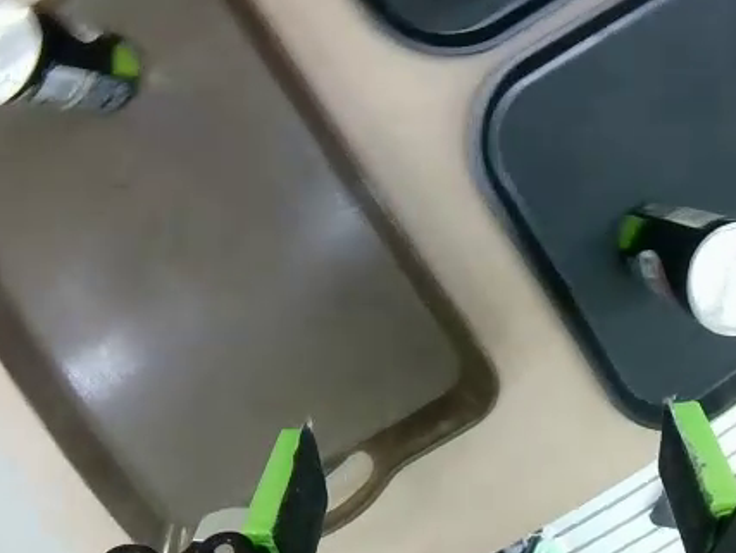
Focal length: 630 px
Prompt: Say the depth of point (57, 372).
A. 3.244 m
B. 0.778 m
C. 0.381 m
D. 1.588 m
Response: C

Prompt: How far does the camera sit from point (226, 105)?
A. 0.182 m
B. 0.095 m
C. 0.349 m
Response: C

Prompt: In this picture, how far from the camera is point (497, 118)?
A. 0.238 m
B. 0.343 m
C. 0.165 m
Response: B

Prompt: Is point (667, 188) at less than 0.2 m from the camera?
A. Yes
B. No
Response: B

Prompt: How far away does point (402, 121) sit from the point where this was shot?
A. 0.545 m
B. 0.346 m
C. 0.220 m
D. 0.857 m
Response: B

